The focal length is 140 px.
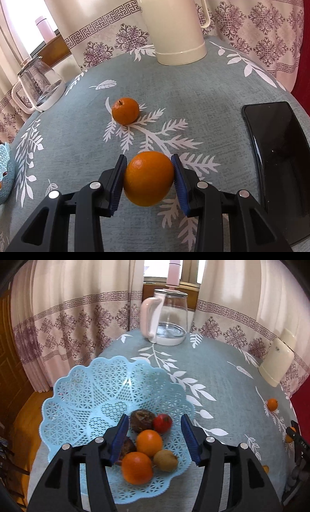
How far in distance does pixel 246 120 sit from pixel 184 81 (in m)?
0.129

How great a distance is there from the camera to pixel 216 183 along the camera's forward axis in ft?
0.367

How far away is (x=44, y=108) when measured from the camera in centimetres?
40.1

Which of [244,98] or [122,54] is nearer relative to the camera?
[244,98]

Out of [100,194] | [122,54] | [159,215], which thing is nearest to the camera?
[100,194]

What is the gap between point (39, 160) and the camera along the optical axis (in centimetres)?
21.6

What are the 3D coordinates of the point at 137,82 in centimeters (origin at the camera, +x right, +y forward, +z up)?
(-3.6, 27.7, 8.8)

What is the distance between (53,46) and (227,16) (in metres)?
0.733

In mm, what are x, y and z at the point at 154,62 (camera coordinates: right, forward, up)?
(0, 331, 159)

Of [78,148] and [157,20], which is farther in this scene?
[157,20]

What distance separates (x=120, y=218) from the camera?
0.377 feet

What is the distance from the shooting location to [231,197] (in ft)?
0.227

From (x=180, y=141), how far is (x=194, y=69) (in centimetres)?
16.0

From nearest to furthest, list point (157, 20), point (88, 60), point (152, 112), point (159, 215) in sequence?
1. point (159, 215)
2. point (152, 112)
3. point (157, 20)
4. point (88, 60)

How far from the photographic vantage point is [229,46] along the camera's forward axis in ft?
0.919

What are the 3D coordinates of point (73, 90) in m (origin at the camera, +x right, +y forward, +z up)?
(-0.265, 0.397, 0.114)

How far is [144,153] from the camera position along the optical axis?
104 mm

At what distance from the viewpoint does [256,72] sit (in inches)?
7.04

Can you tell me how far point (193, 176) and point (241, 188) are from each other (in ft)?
0.188

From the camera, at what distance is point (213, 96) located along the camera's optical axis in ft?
0.602

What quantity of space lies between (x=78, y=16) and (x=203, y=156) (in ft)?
1.984

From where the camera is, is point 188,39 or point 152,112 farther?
point 188,39
